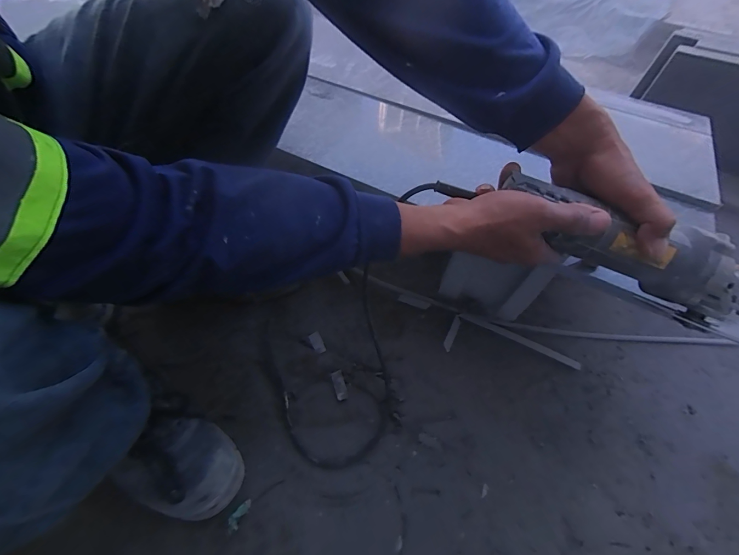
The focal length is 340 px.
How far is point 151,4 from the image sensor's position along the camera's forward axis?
0.340 metres

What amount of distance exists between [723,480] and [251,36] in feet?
2.714

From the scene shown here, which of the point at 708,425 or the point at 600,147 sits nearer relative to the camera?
the point at 600,147

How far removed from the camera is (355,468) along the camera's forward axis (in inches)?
19.17

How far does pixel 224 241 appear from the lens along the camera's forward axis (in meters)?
0.257

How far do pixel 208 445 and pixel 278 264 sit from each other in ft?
1.046

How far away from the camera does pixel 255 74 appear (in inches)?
15.02

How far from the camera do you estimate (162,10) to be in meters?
0.341

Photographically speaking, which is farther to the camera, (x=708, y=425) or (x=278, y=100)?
(x=708, y=425)

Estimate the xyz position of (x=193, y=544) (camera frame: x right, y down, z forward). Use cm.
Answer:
(-22.2, 33.6, 42.9)

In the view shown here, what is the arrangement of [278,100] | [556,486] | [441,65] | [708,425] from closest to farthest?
1. [441,65]
2. [278,100]
3. [556,486]
4. [708,425]

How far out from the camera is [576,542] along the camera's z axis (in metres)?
0.435

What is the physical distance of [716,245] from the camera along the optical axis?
0.310 metres

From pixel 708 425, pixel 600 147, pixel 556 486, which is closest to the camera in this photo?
pixel 600 147

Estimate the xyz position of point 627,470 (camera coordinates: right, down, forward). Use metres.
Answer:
(0.361, 0.269, 0.476)

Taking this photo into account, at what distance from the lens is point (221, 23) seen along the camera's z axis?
34.5cm

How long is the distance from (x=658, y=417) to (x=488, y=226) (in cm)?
47.6

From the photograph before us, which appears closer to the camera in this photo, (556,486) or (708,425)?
(556,486)

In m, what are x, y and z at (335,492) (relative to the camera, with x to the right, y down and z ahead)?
(-0.047, 0.295, 0.467)

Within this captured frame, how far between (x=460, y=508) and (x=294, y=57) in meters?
0.611

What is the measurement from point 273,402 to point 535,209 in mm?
444

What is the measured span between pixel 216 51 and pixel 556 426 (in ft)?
2.157

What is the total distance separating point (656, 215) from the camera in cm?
30.0
